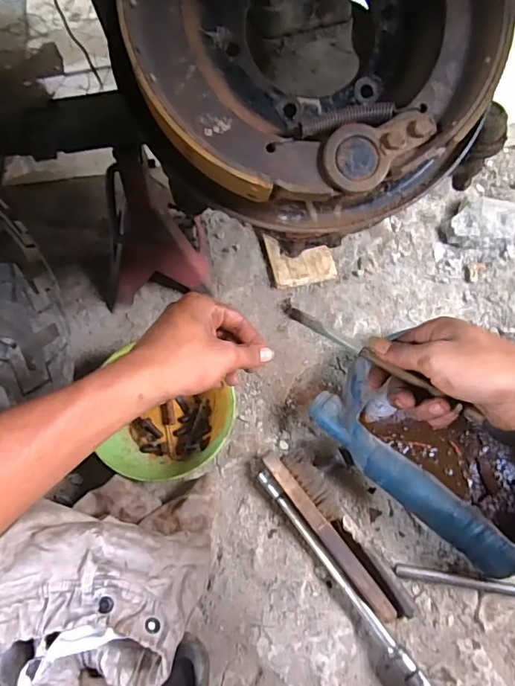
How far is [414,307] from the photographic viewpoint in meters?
0.811

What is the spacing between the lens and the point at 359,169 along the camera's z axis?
330mm

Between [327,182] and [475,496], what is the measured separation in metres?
0.514

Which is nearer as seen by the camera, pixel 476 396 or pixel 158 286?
pixel 476 396

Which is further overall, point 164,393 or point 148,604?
point 148,604

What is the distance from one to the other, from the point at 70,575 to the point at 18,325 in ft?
0.916

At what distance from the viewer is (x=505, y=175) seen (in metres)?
0.939

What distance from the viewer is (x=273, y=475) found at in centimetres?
65.6

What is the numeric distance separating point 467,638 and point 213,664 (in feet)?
0.971

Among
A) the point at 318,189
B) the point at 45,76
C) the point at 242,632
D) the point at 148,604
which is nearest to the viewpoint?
the point at 318,189

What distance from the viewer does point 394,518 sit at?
2.169ft

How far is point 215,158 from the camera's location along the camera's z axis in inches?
12.25

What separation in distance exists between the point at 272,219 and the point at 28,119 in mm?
358

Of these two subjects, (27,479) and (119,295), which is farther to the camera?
(119,295)

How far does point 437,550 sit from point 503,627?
0.345 feet

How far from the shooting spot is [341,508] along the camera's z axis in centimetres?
66.6

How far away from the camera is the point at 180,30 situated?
1.048 ft

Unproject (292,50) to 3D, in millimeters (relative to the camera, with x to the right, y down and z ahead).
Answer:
(25, -209, 358)

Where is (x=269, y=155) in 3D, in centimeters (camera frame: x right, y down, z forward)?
(0.8, -12.5, 33.2)

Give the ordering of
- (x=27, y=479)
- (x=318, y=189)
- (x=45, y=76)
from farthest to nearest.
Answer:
(x=45, y=76) → (x=318, y=189) → (x=27, y=479)

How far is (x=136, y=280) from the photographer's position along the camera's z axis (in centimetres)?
78.4

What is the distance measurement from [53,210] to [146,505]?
0.542 meters

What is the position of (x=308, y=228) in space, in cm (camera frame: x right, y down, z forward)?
(3.8, -8.5, 36.8)
